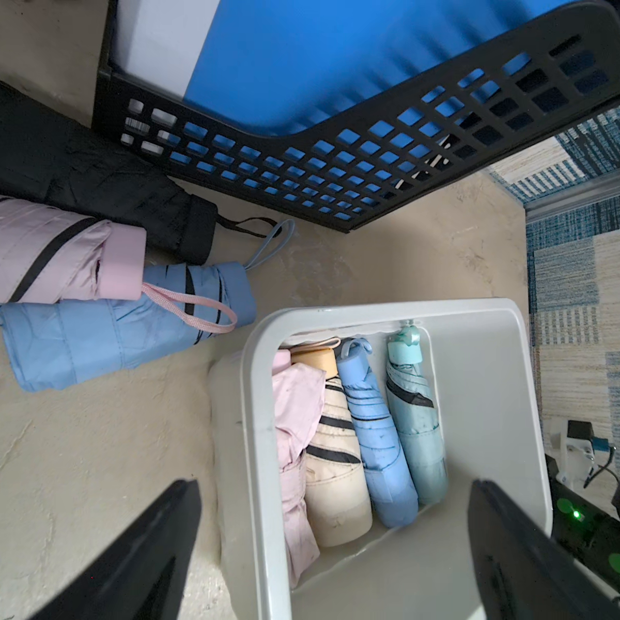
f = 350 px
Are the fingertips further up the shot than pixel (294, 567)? Yes.
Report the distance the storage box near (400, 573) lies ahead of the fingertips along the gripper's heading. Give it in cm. About 9.3 cm, forward only.
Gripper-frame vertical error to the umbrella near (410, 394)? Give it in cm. Move 15.9 cm down.
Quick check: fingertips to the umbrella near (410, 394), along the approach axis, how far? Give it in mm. 221 mm from the fingertips.
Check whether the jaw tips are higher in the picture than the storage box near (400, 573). Yes.
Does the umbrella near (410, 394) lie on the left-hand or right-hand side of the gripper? Easy: right.
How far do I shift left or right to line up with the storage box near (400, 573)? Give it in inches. Estimate: 2.0 in right.
